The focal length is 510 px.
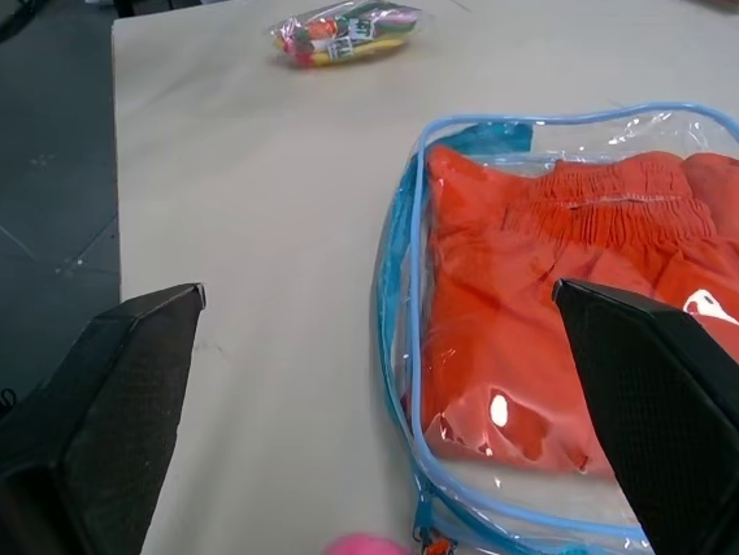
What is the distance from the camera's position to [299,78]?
0.44 metres

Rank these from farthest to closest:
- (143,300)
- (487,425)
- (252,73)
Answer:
(252,73) → (487,425) → (143,300)

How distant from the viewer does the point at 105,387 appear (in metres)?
0.06

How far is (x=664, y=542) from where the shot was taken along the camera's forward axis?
0.229 feet

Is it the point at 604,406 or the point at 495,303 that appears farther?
the point at 495,303

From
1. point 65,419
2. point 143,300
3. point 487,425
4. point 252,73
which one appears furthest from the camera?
point 252,73

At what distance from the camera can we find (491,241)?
0.26 m

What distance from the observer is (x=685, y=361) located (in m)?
0.07

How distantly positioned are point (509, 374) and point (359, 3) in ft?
1.21

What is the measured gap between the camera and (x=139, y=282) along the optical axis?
0.29 meters

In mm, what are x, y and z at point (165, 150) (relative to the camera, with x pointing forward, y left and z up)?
(381, 154, 96)

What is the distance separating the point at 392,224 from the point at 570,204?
9.7 cm

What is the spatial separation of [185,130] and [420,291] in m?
0.26

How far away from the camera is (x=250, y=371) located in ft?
0.80

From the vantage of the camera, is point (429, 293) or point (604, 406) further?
point (429, 293)

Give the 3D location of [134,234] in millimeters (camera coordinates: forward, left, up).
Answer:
(317, 147, 27)

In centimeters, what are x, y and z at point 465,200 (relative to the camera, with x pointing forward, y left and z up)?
(27.8, -5.2, 4.2)

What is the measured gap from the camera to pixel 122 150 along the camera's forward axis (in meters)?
0.39

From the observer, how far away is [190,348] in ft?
0.31

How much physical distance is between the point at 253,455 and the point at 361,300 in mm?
92

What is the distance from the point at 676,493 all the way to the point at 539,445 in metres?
0.14

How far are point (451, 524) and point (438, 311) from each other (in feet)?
0.28
